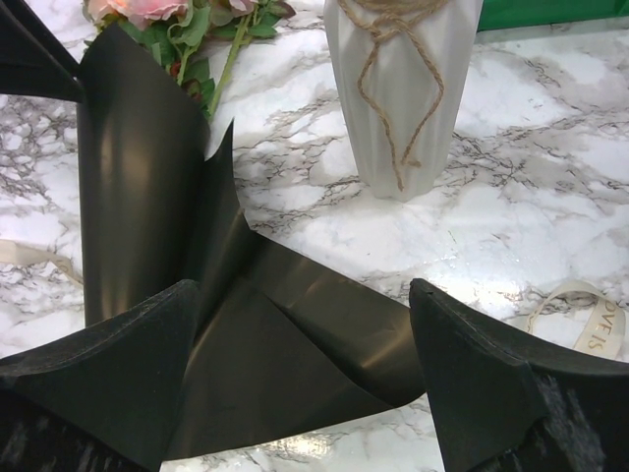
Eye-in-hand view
Input: Is pixel [414, 164] nearer the camera than the vase near [403, 88], or is it the reverse?
Output: vase near [403, 88]
Input: I want the one farther from the camera, the wrapper near [218, 264] or pixel [392, 21].
Output: wrapper near [218, 264]
Input: Please tell me the depth of pixel [216, 159] as seen from the camera. Report lengths in m. Round it. Just the number.
Output: 0.38
